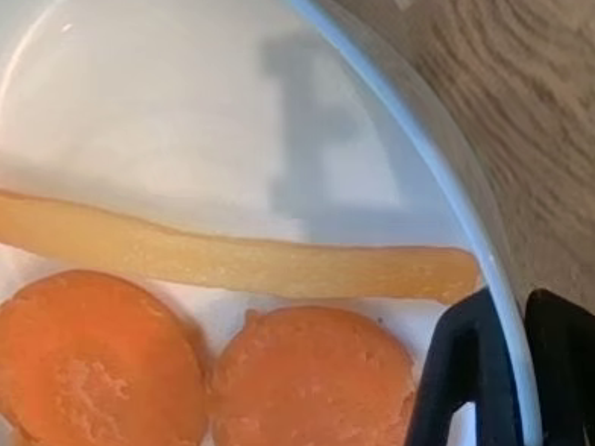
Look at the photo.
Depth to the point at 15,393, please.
approximately 15.7 cm
